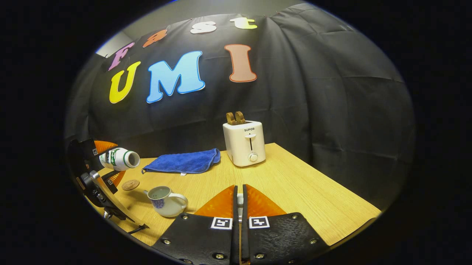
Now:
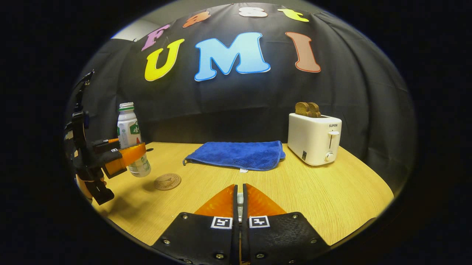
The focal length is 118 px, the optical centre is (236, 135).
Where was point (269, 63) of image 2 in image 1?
[204, 81]
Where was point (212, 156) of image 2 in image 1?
[162, 165]
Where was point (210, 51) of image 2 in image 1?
[158, 74]
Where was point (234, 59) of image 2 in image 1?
[176, 81]
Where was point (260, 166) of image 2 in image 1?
[195, 170]
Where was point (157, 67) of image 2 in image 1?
[118, 89]
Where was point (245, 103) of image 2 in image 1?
[186, 119]
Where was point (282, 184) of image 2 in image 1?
[208, 182]
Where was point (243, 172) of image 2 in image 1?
[182, 175]
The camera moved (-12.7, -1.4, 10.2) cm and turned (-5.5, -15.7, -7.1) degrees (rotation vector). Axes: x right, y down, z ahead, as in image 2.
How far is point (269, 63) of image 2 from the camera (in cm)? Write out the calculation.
Same point in image 1: (204, 81)
Lens distortion: too large to triangulate
Estimated depth ≈ 45.4 cm
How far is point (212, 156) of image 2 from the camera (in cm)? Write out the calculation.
Same point in image 1: (162, 165)
Lens distortion: too large to triangulate
Estimated depth ≈ 41.8 cm
